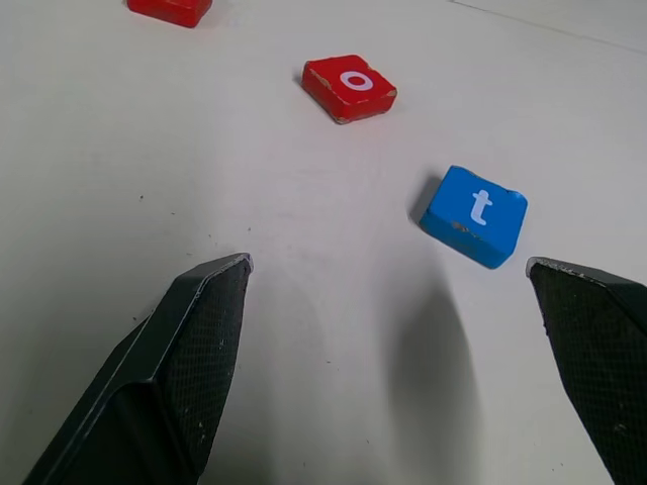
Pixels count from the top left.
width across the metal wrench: not in this picture
blue block position in the image: column 474, row 216
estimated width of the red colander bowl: not in the image
